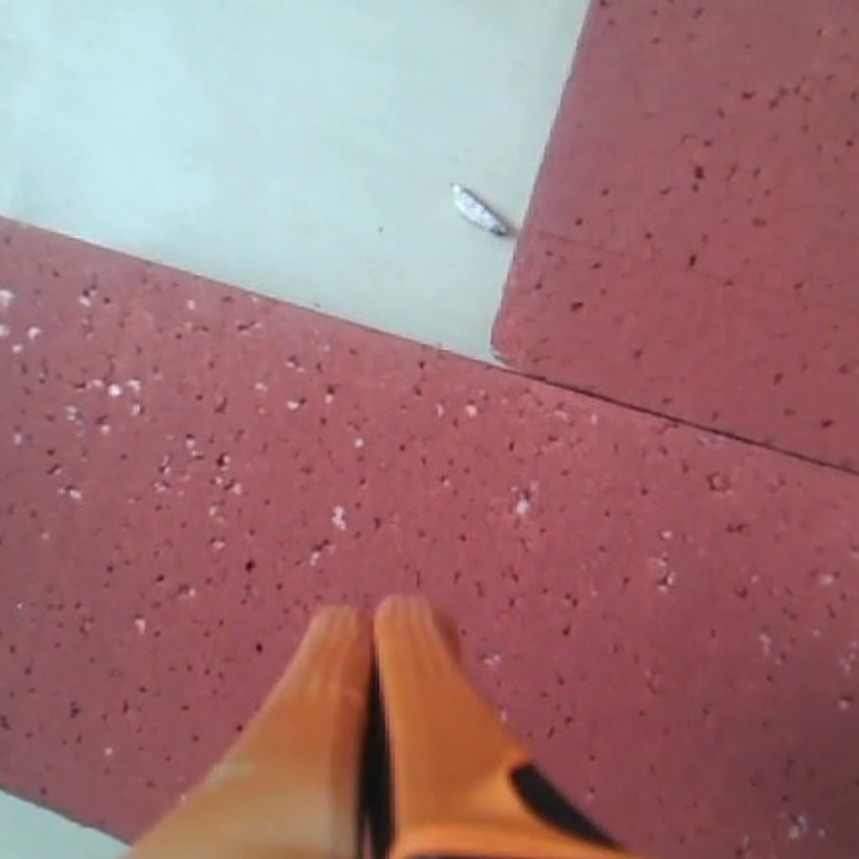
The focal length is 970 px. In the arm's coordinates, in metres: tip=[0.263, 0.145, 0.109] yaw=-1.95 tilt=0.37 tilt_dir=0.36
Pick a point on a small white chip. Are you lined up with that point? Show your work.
Small white chip: at (482, 209)
Spot straight below the gripper: (466, 553)
Error right in the image ≈ -0.006 m
Error up in the image ≈ 0.072 m
Image right, in the arm's axes = (cos(yaw), sin(yaw)) = (cos(-1.95), sin(-1.95)) = (-0.370, -0.929)
Image up, in the arm's axes = (-sin(yaw), cos(yaw)) = (0.929, -0.370)
Move = error right × image right + error up × image up = -0.006 × (-0.370, -0.929) + 0.072 × (0.929, -0.370) = (0.069, -0.021) m
New position = tip + move = (0.263, 0.145) + (0.069, -0.021) = (0.332, 0.124) m
Distance to move = √(0.069² + (-0.021)²) = 0.072 m
Lined up (within 0.02 m)? 0.072 ≥ 0.02, so no
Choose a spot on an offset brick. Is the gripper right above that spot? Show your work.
Offset brick: at (799, 225)
Spot straight below the gripper: (466, 553)
Error right in the image ≈ 0.058 m
Error up in the image ≈ 0.063 m
Image right, in the arm's axes = (cos(yaw), sin(yaw)) = (cos(-1.95), sin(-1.95)) = (-0.370, -0.929)
Image up, in the arm's axes = (-sin(yaw), cos(yaw)) = (0.929, -0.370)
Move = error right × image right + error up × image up = 0.058 × (-0.370, -0.929) + 0.063 × (0.929, -0.370) = (0.037, -0.077) m
New position = tip + move = (0.263, 0.145) + (0.037, -0.077) = (0.300, 0.068) m
Distance to move = √(0.037² + (-0.077)²) = 0.085 m
Lined up (within 0.02 m)? 0.085 ≥ 0.02, so no
